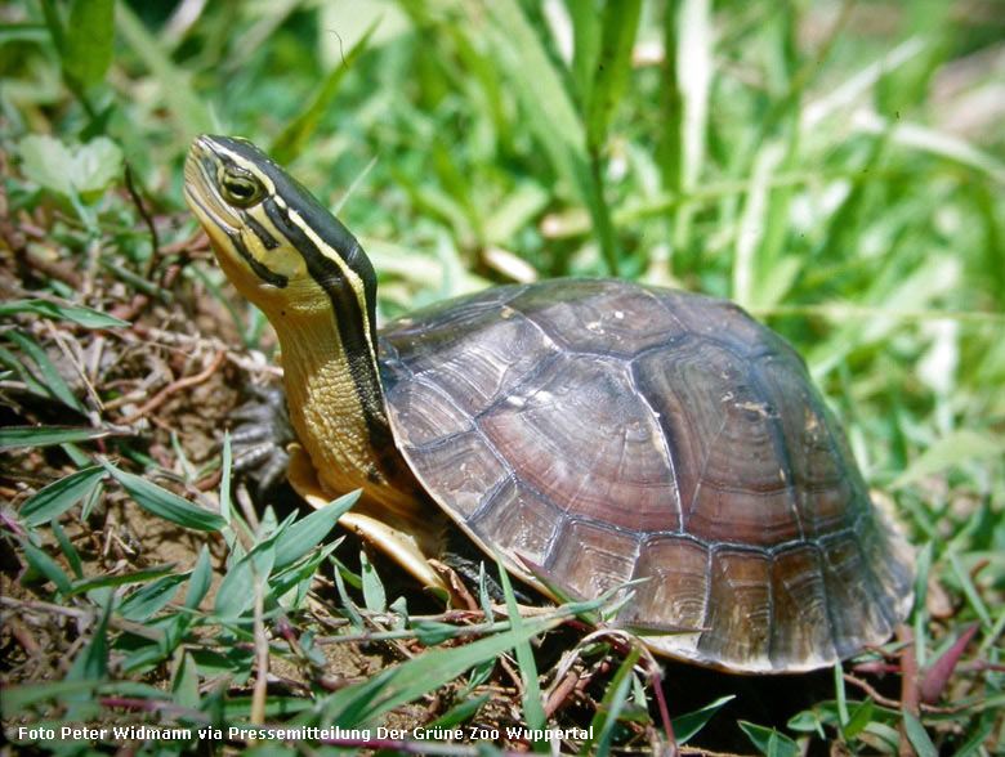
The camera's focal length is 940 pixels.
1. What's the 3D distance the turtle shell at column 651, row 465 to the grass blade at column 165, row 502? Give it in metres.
Approximately 0.122 metres.
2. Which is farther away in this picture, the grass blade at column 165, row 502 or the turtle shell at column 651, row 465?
The turtle shell sits farther back.
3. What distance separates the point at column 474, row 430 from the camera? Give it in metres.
Estimated at 0.248 metres.
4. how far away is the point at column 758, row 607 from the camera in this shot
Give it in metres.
About 0.253 metres from the camera.
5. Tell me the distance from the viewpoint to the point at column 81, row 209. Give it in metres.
Around 0.275 metres.
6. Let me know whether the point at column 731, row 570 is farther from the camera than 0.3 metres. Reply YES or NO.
NO
